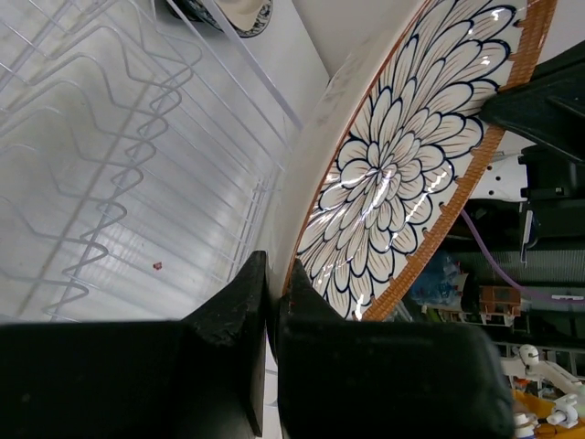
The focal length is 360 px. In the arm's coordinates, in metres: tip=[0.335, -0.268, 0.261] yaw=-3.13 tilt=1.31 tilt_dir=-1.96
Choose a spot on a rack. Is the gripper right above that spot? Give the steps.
Rack: pixel (149, 130)
Going straight down, the gripper lands at: (31, 278)
Offset right in the picture ≈ 0.088 m
Offset up in the picture ≈ 0.164 m
Picture right, in the arm's axes = (cos(yaw), sin(yaw)) = (cos(-3.13), sin(-3.13)) = (-1.000, -0.012)
Picture up, in the arm's axes = (-sin(yaw), cos(yaw)) = (0.012, -1.000)
Move = offset right × picture right + offset up × picture up = 0.088 × (-1.000, -0.012) + 0.164 × (0.012, -1.000) = (-0.086, -0.165) m
New position = tip + move = (0.335, -0.268) + (-0.086, -0.165) = (0.249, -0.433) m
Length of the move = √((-0.086)² + (-0.165)²) = 0.186 m
Lined up (within 0.02 m)? 0.186 ≥ 0.02, so no
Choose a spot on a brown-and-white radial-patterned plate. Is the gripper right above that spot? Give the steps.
Brown-and-white radial-patterned plate: pixel (413, 150)
Going straight down, the gripper lands at: (31, 278)
Offset right in the picture ≈ 0.095 m
Offset up in the picture ≈ 0.077 m
Picture right, in the arm's axes = (cos(yaw), sin(yaw)) = (cos(-3.13), sin(-3.13)) = (-1.000, -0.012)
Picture up, in the arm's axes = (-sin(yaw), cos(yaw)) = (0.012, -1.000)
Move = offset right × picture right + offset up × picture up = 0.095 × (-1.000, -0.012) + 0.077 × (0.012, -1.000) = (-0.094, -0.078) m
New position = tip + move = (0.335, -0.268) + (-0.094, -0.078) = (0.241, -0.346) m
Length of the move = √((-0.094)² + (-0.078)²) = 0.122 m
Lined up (within 0.02 m)? 0.122 ≥ 0.02, so no
